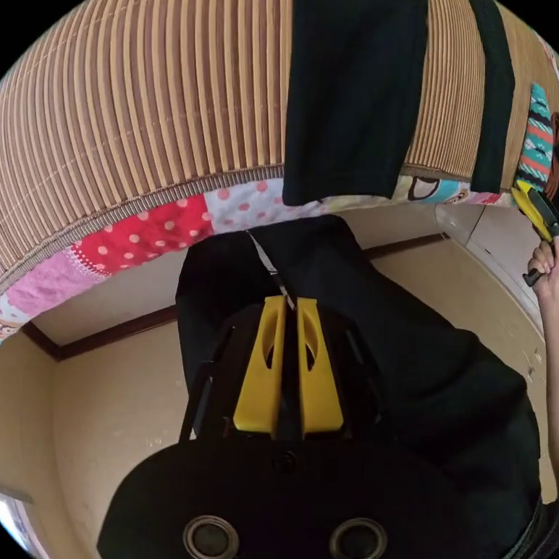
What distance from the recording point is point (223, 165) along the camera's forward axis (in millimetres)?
144

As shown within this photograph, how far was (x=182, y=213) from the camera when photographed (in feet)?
0.542

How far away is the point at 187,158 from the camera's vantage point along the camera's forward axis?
0.133 meters

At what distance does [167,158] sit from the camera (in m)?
0.129

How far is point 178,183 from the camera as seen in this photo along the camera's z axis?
0.142 metres

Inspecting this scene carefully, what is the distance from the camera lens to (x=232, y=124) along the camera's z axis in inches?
4.97

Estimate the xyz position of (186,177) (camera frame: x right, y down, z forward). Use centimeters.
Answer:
(-7.3, -8.0, 14.1)

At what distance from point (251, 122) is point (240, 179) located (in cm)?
4.7

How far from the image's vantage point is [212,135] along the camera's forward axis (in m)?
0.128

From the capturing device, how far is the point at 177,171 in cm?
13.6

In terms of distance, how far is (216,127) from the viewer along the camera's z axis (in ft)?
0.409

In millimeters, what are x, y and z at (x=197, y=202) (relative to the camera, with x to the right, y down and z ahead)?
(-70, -66, 161)

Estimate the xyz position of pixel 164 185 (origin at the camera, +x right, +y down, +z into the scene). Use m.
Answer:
(-0.090, -0.075, 0.139)
